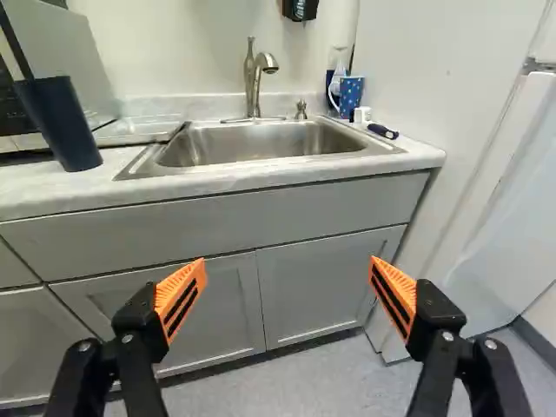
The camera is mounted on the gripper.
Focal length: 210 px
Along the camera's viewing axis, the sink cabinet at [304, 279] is 62.3 cm out.
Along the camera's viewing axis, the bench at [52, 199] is 34.8 cm out.
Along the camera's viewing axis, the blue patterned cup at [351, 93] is 77.5 cm out.
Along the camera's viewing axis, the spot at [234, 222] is 47.0 cm out.
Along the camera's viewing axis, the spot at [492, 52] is 37.5 cm out.
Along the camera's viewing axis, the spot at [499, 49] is 36.1 cm out.
